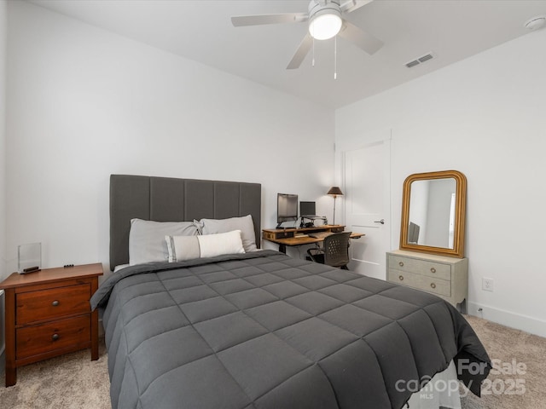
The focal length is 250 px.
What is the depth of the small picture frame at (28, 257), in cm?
201.2
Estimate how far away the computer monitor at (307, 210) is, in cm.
388.7
